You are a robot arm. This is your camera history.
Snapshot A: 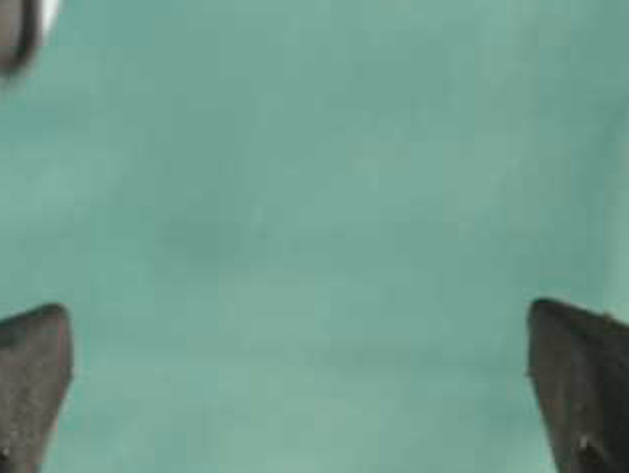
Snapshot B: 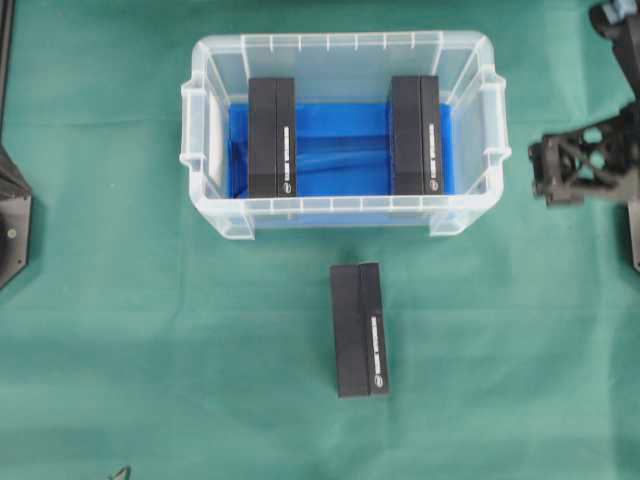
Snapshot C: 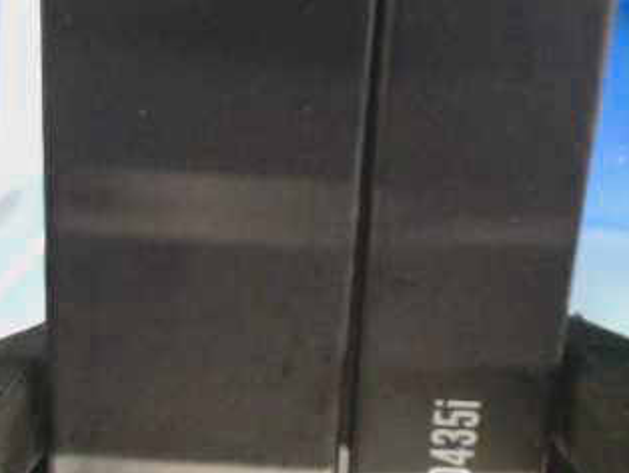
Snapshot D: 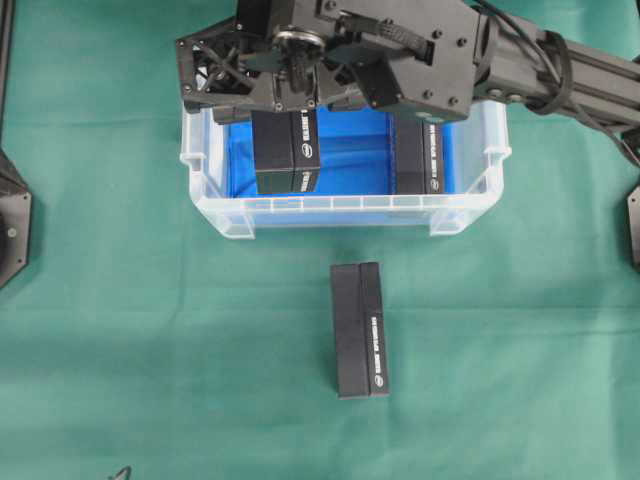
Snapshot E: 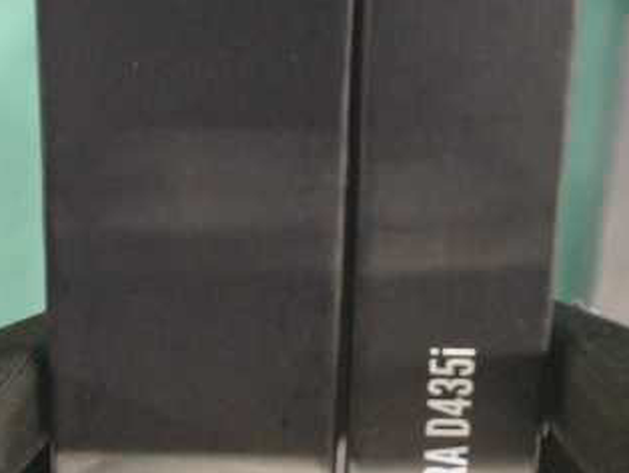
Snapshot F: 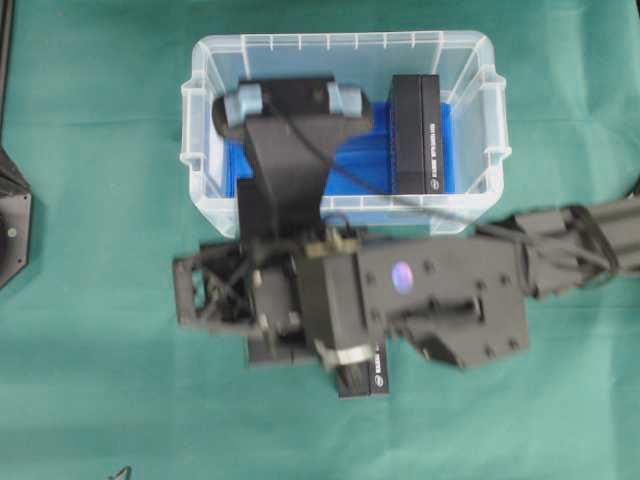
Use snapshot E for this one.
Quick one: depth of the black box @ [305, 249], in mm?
I'd estimate 126 mm.
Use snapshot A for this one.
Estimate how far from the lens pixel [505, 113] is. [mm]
372 mm.
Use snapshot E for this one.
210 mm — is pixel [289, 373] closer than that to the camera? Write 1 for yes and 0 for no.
1
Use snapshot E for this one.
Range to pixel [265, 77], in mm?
121 mm or so.
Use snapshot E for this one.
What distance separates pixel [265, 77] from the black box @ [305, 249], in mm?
Looks like 17 mm.
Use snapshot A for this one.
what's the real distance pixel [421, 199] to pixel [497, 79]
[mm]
Roughly 40 mm in a straight line.
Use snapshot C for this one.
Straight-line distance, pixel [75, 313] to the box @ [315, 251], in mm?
It's about 24 mm.
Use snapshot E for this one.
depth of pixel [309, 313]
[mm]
I'd estimate 128 mm.
